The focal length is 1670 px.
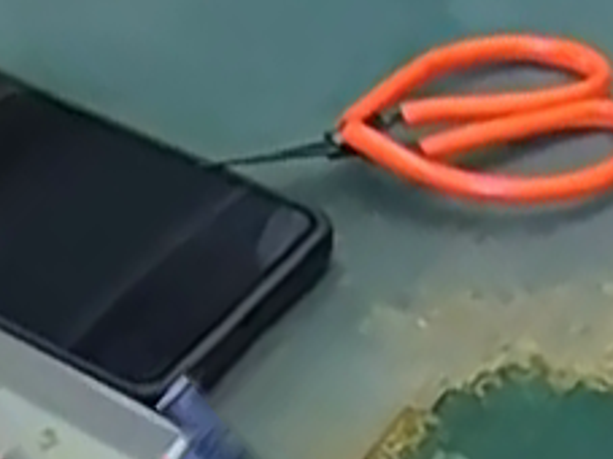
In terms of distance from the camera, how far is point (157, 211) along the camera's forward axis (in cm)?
44.4

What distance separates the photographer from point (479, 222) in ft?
1.472

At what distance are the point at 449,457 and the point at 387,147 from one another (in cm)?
9.9

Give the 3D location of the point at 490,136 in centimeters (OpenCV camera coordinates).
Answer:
(5.0, -2.6, 45.8)

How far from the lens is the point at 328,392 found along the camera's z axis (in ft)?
1.330

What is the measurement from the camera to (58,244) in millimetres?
438

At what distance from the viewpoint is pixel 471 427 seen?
39.4cm

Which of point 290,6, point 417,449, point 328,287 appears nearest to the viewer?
point 417,449

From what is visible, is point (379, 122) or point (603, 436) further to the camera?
point (379, 122)

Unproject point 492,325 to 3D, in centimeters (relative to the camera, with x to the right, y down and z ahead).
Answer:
(4.7, 2.4, 41.8)

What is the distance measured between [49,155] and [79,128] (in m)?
0.014

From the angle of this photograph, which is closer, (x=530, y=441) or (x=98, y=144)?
(x=530, y=441)

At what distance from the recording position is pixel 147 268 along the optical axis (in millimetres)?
425

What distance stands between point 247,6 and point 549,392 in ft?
0.608

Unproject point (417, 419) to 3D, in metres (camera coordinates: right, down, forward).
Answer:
(0.026, 0.045, 0.394)

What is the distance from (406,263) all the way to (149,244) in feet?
0.220

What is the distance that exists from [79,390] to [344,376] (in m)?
0.066

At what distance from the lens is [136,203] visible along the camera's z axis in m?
0.448

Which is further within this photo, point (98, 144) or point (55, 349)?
point (98, 144)

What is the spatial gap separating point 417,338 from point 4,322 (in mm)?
102

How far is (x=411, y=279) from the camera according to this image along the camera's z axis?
17.04 inches

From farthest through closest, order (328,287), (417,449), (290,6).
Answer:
1. (290,6)
2. (328,287)
3. (417,449)

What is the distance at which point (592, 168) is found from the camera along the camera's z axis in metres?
0.456
